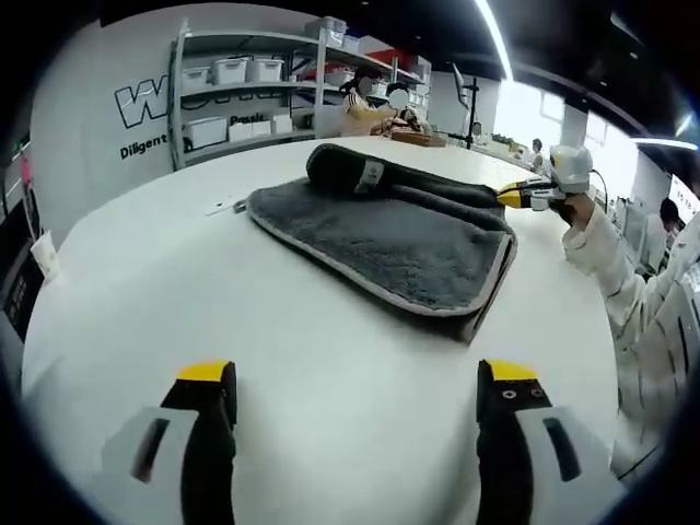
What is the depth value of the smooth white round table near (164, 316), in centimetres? 14.7 cm
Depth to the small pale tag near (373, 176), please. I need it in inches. 13.0 in
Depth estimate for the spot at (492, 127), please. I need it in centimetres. 395.1 cm
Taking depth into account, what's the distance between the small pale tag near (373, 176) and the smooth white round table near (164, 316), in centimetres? 31.9 cm
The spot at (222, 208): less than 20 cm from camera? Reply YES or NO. NO
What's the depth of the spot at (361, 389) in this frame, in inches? 4.9 in
